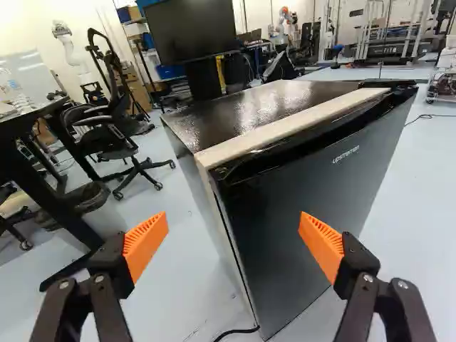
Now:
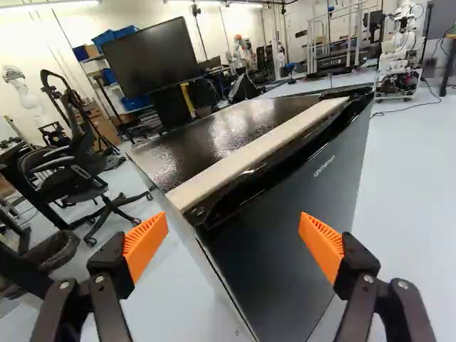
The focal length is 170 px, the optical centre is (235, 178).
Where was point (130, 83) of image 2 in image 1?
[166, 50]
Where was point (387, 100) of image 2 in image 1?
[440, 103]
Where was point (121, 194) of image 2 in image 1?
[148, 158]
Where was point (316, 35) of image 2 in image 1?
[374, 16]
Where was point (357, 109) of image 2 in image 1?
[395, 102]
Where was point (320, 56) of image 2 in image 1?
[374, 41]
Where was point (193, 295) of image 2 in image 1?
[200, 257]
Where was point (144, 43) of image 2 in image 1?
[185, 8]
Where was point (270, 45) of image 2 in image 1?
[318, 22]
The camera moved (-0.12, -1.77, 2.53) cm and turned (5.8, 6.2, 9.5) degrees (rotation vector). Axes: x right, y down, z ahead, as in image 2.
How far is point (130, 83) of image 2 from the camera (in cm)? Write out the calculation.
Match in image 1: (166, 50)
Lens distortion: small
With the camera's turn undone = (166, 50) rotated by (-5.8, -6.2, -9.5) degrees = (130, 83)
Disparity in x = 130 - 130 = 0 px, too small to triangulate
Depth by eye ~ 323.7 cm
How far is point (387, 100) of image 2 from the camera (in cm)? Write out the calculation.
Match in image 1: (440, 103)
Lens distortion: too large to triangulate
Depth by eye ~ 255.9 cm
